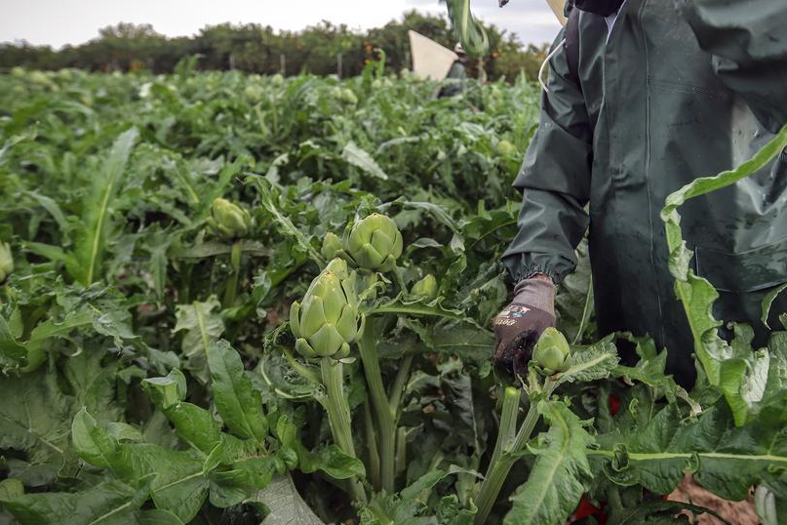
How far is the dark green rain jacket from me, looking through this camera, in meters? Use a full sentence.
The estimated depth of the dark green rain jacket from the camera is 1.000 metres.
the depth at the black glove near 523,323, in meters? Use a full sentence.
The photo places the black glove near 523,323 at a depth of 0.980 metres.
